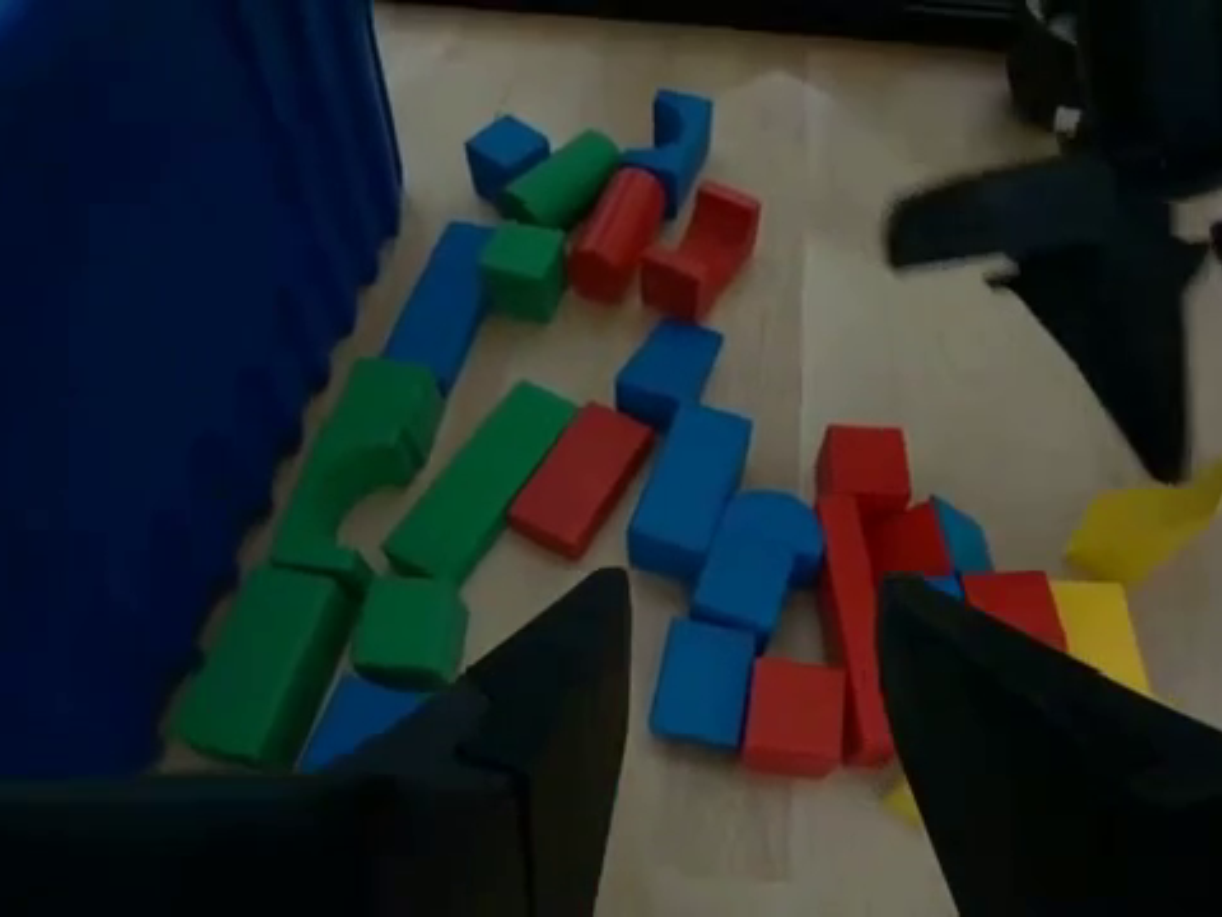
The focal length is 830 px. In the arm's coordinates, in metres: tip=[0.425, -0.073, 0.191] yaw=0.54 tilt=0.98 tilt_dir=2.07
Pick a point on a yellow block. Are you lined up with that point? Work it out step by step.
Yellow block: pixel (1146, 520)
Where the gripper would land, going straight down: (692, 870)
Error right in the image ≈ 0.164 m
Error up in the image ≈ 0.109 m
Image right, in the arm's axes = (cos(yaw), sin(yaw)) = (cos(0.54), sin(0.54)) = (0.858, 0.514)
Image up, in the arm's axes = (-sin(yaw), cos(yaw)) = (-0.514, 0.858)
Move = error right × image right + error up × image up = 0.164 × (0.858, 0.514) + 0.109 × (-0.514, 0.858) = (0.085, 0.178) m
Target = tip + move = (0.425, -0.073) + (0.085, 0.178) = (0.510, 0.105) m
Length of the move = √(0.085² + 0.178²) = 0.197 m
Lined up (within 0.02 m)? 0.197 ≥ 0.02, so no
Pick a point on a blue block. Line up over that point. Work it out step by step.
Blue block: pixel (698, 701)
Where the gripper would land, going straight down: (692, 870)
Error right in the image ≈ 0.001 m
Error up in the image ≈ 0.047 m
Image right, in the arm's axes = (cos(yaw), sin(yaw)) = (cos(0.54), sin(0.54)) = (0.858, 0.514)
Image up, in the arm's axes = (-sin(yaw), cos(yaw)) = (-0.514, 0.858)
Move = error right × image right + error up × image up = 0.001 × (0.858, 0.514) + 0.047 × (-0.514, 0.858) = (-0.023, 0.041) m
Target = tip + move = (0.425, -0.073) + (-0.023, 0.041) = (0.402, -0.032) m
Length of the move = √((-0.023)² + 0.041²) = 0.047 m
Lined up before moving (within 0.02 m)? 0.047 ≥ 0.02, so no
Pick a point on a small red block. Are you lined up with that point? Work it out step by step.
Small red block: pixel (795, 701)
Where the gripper would land, going straight down: (692, 870)
Error right in the image ≈ 0.032 m
Error up in the image ≈ 0.044 m
Image right, in the arm's axes = (cos(yaw), sin(yaw)) = (cos(0.54), sin(0.54)) = (0.858, 0.514)
Image up, in the arm's axes = (-sin(yaw), cos(yaw)) = (-0.514, 0.858)
Move = error right × image right + error up × image up = 0.032 × (0.858, 0.514) + 0.044 × (-0.514, 0.858) = (0.005, 0.054) m
Target = tip + move = (0.425, -0.073) + (0.005, 0.054) = (0.430, -0.019) m
Length of the move = √(0.005² + 0.054²) = 0.054 m
Lined up (within 0.02 m)? 0.054 ≥ 0.02, so no
